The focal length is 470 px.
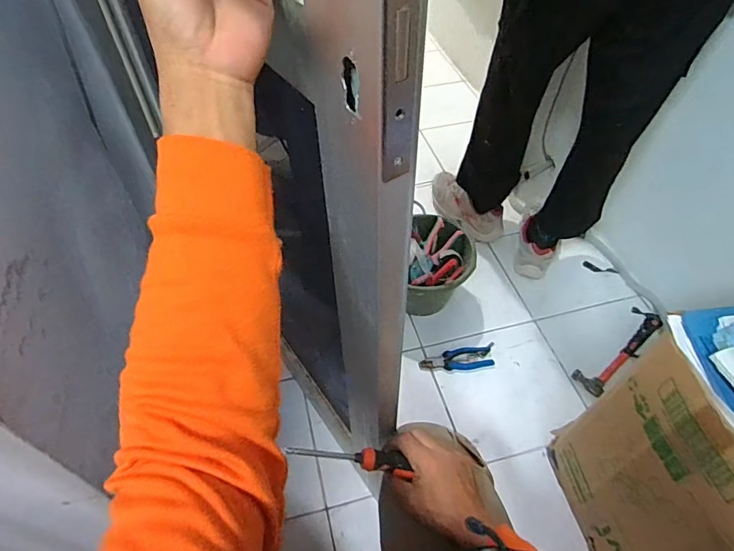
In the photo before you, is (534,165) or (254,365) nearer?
(254,365)

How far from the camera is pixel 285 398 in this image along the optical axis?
107.9cm

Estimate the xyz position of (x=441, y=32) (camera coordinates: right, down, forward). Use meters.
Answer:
(0.335, -1.093, 2.115)

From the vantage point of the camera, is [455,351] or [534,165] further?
[534,165]

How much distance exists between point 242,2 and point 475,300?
3.336 feet

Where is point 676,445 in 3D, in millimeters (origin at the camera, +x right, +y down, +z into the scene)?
(401, 220, 611)

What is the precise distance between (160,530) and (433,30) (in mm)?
2297

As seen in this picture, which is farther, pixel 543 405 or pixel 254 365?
pixel 543 405

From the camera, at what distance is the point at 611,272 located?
1.286 m

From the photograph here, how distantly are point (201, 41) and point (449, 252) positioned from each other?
943 mm

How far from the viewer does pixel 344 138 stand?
1.110 feet

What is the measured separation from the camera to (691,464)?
1.933ft

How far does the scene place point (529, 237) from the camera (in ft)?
4.092

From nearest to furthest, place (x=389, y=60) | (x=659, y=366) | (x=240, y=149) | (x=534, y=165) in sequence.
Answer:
(x=389, y=60) → (x=240, y=149) → (x=659, y=366) → (x=534, y=165)

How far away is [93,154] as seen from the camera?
675 millimetres

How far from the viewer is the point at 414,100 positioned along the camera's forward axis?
298 millimetres

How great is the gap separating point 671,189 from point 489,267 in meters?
0.478

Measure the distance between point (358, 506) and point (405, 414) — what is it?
0.236m

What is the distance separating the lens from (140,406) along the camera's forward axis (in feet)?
0.935

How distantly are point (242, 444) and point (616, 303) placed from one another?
45.69 inches

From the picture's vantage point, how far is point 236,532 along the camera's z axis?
25.8 centimetres

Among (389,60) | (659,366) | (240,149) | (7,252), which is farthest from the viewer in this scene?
(659,366)

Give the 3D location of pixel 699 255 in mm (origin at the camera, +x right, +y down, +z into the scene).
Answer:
(806, -50, 1143)
